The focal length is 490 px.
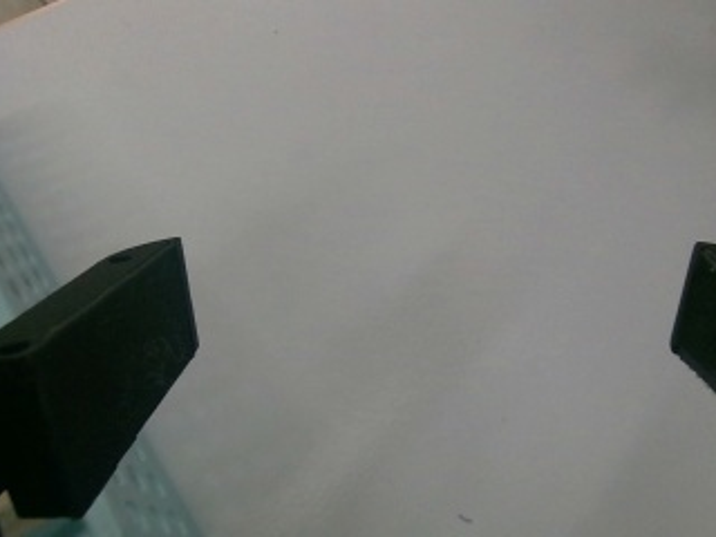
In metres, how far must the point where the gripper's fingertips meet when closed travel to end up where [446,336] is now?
0.105

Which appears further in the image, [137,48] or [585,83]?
[137,48]

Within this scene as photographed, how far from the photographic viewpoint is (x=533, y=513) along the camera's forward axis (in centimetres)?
17.4

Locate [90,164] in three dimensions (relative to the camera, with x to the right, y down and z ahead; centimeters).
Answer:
(-14.3, -5.6, 27.4)

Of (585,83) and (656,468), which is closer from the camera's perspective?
(656,468)

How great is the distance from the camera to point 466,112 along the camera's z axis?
0.277 meters

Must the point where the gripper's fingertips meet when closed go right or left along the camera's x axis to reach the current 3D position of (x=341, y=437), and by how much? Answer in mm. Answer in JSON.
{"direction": "left", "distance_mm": 27}

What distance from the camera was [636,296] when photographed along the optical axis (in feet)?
0.705

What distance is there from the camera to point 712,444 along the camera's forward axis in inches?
7.12

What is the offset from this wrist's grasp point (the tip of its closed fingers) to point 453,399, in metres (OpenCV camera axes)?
(0.019, 0.048, 0.086)

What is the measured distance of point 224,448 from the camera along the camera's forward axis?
0.194 meters

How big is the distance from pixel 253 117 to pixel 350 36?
0.090m

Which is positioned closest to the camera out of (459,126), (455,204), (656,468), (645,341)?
(656,468)

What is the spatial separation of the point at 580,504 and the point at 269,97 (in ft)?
0.862

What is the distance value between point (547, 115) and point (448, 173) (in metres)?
0.074

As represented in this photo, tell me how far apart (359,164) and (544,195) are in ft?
0.328

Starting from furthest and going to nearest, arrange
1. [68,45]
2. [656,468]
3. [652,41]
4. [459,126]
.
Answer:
[68,45] → [652,41] → [459,126] → [656,468]

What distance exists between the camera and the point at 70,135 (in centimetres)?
28.6

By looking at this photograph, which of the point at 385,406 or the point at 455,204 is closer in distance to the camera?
the point at 385,406

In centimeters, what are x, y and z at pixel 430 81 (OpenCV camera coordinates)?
(4.5, -11.4, 29.2)

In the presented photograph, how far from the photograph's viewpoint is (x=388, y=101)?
286 millimetres

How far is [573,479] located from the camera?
0.585ft

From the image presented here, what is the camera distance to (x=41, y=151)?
0.280 meters

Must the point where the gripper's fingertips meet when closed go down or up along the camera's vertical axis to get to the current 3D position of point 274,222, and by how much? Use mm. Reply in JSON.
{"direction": "up", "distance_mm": 30}

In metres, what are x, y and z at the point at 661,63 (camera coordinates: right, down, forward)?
(0.192, -0.130, 0.289)

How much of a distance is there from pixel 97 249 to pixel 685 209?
0.296m
